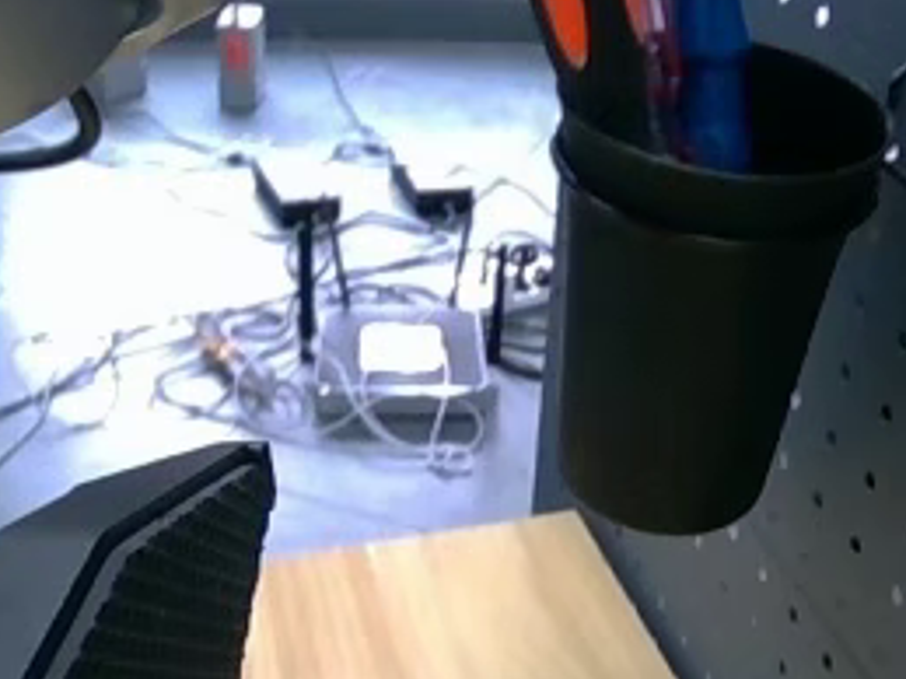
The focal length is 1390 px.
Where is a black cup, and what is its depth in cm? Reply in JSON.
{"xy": [669, 232], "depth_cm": 29.2}
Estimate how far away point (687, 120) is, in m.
0.333
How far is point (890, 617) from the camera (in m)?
0.396
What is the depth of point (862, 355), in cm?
38.8
